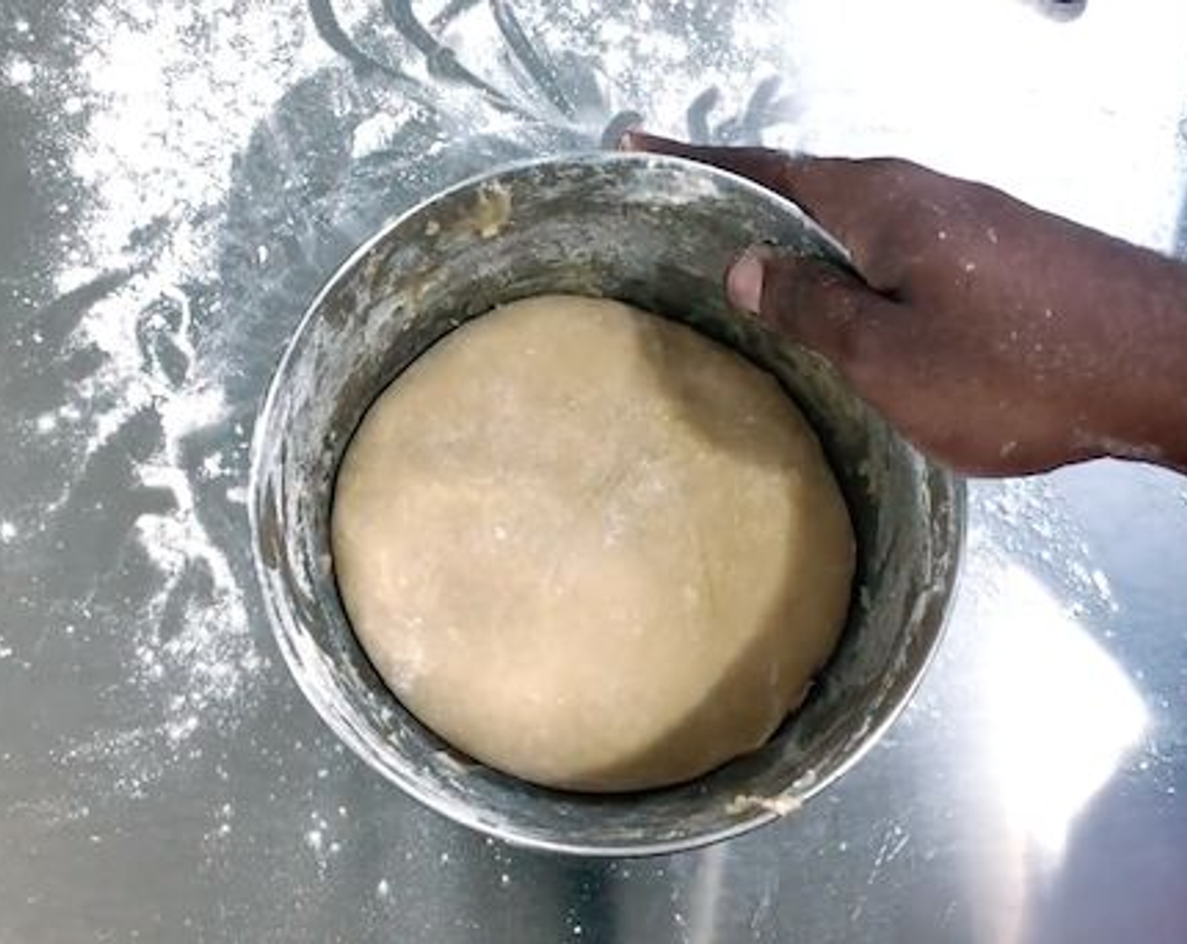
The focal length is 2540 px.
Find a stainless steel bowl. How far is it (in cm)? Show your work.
Pixel: (653, 272)
Edges: (386, 231), (837, 777)
Size in pixels = √((837 - 386)² + (777 - 231)²) = 708 px
Actual size ≈ 23.5 cm
Distance from the camera = focal length × actual size / size in pixels = 2540 × 23.5 / 708 = 84.3 cm
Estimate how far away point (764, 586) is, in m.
0.869
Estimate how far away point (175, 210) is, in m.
0.926
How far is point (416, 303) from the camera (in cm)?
86.2
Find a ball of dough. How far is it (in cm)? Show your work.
Pixel: (593, 545)
Edges: (354, 438), (828, 656)
Size in pixels = √((828 - 354)² + (656 - 438)²) = 522 px
Actual size ≈ 17.8 cm
Distance from the camera = focal length × actual size / size in pixels = 2540 × 17.8 / 522 = 86.6 cm
